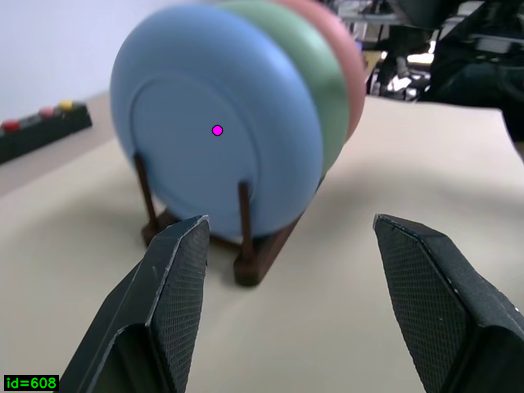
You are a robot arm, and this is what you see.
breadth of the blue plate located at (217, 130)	169 millimetres
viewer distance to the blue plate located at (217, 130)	211 millimetres
